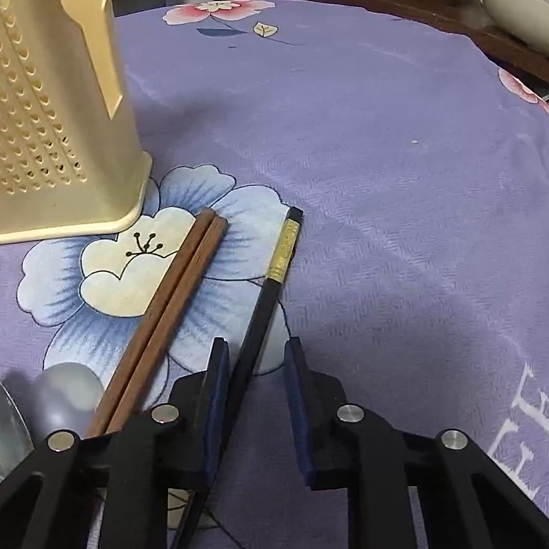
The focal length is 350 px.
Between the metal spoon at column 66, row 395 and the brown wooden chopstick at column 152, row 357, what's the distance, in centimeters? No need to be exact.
About 4 cm.
